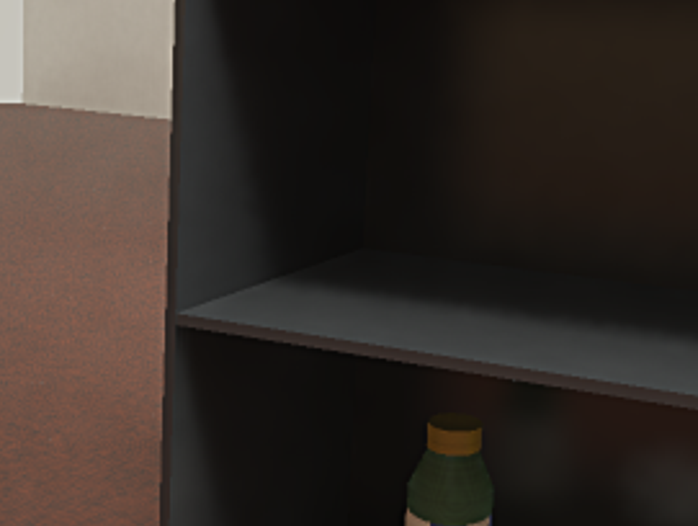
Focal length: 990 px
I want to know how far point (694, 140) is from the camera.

0.554m.

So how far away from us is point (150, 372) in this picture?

1.031m.

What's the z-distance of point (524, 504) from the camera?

0.636m.

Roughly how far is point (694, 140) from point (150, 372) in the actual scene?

0.643m.

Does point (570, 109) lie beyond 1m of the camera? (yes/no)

No.

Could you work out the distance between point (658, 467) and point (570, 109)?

0.225m.

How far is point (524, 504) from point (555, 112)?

0.250m.

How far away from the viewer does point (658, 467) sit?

0.594m.

